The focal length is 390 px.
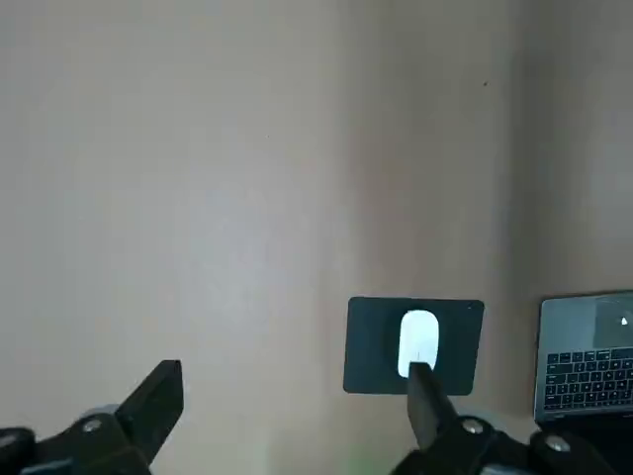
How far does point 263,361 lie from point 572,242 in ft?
1.63

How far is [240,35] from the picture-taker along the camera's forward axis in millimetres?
493

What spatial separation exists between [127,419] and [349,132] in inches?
18.56

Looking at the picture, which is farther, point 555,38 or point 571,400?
point 571,400

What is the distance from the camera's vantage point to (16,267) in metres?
0.56

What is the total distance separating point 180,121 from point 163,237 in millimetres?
165

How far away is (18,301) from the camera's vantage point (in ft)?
1.87

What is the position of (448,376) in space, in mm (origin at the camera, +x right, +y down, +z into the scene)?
(207, 212, 606)

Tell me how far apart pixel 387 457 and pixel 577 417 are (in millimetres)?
317

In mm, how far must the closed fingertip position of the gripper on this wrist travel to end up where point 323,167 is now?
407

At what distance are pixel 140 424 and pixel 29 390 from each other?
0.66 m

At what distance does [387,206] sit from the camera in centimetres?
54.5

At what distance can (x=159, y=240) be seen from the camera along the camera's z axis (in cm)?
55.2

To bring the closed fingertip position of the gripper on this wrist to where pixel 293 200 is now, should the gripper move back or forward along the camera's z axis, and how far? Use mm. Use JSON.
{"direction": "forward", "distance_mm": 386}

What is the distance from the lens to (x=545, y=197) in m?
0.54

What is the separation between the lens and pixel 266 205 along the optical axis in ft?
1.78

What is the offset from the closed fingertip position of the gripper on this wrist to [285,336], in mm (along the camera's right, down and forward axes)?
(-42, 93, 433)

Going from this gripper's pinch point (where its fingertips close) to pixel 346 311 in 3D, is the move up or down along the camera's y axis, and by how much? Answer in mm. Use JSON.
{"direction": "down", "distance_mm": 52}

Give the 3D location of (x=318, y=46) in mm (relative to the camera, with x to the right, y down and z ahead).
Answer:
(1, -256, 497)

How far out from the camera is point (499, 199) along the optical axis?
1.786ft

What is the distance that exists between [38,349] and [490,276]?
698 mm

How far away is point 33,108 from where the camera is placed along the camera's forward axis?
0.51 m

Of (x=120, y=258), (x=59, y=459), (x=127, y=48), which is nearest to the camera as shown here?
(x=59, y=459)

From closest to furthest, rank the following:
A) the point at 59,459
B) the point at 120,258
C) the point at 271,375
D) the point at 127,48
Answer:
the point at 59,459 < the point at 127,48 < the point at 120,258 < the point at 271,375

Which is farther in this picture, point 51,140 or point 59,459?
point 51,140

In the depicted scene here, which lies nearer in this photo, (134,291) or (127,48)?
(127,48)

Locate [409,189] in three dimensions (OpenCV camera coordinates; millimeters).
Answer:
(129, -75, 540)
